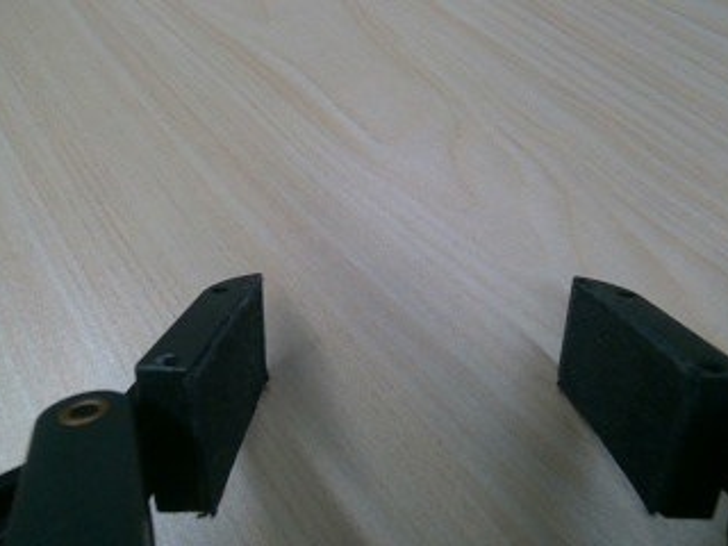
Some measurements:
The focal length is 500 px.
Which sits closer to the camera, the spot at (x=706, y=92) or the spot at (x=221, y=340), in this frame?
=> the spot at (x=221, y=340)
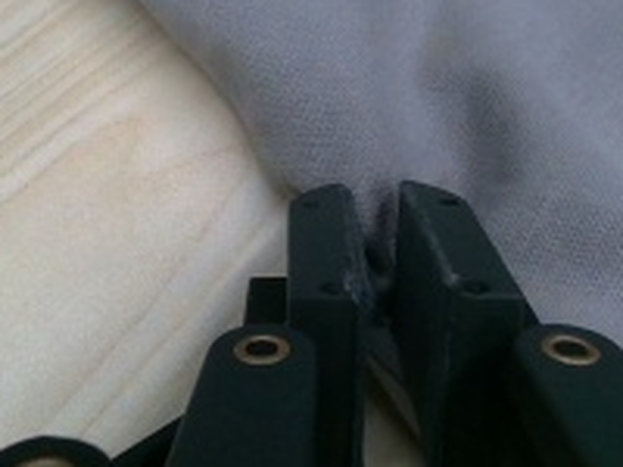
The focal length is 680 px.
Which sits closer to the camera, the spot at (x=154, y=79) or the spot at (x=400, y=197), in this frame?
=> the spot at (x=400, y=197)
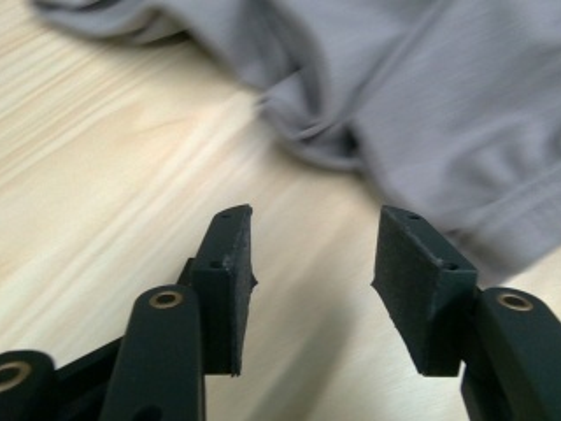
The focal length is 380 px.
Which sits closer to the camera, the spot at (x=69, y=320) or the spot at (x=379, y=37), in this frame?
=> the spot at (x=69, y=320)
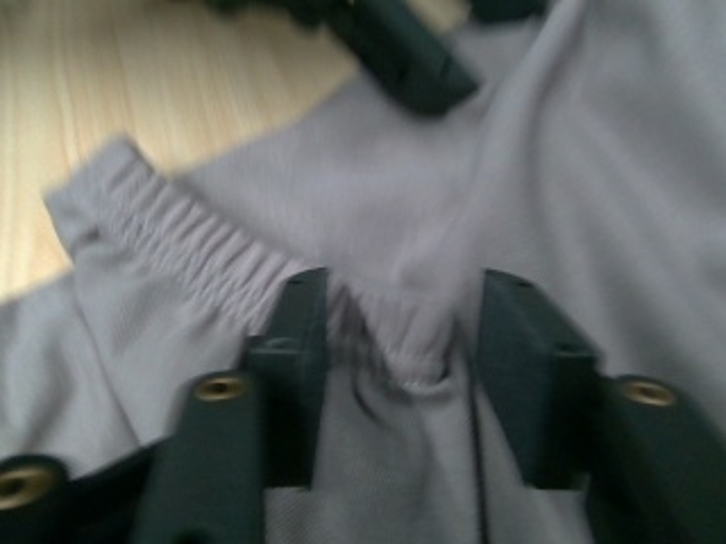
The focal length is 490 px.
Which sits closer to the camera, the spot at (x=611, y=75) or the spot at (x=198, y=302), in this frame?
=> the spot at (x=198, y=302)
